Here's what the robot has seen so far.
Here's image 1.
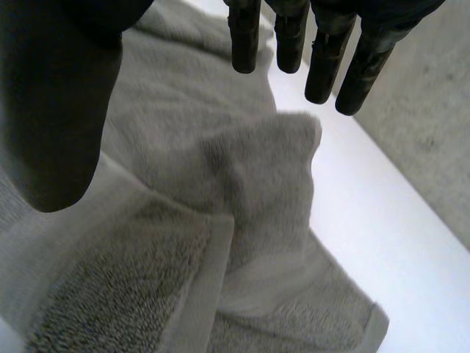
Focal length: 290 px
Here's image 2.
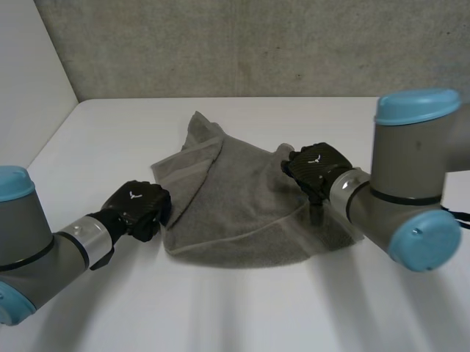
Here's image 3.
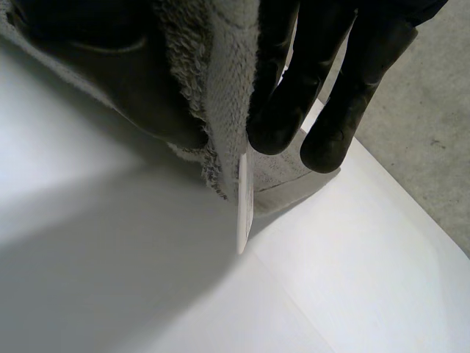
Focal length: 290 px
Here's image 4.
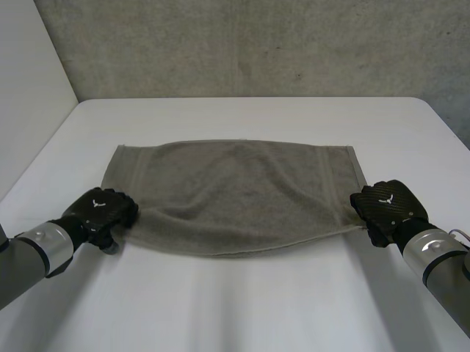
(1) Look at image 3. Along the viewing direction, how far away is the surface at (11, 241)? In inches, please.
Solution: 4.7 in
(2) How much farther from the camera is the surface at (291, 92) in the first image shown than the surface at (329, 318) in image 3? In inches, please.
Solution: 12.6 in
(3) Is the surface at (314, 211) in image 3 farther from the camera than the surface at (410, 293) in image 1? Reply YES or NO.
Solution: NO
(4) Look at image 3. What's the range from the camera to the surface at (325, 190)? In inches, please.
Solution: 13.4 in
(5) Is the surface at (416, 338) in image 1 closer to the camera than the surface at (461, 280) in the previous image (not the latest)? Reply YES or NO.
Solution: YES
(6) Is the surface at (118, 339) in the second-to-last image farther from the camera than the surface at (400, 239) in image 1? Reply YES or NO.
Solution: NO
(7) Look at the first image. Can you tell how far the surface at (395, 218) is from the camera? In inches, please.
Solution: 17.2 in
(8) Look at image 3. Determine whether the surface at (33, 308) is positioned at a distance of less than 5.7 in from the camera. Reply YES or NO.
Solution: YES
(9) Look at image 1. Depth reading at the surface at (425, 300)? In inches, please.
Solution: 13.5 in
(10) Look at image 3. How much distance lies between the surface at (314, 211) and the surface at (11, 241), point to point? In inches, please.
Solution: 9.6 in
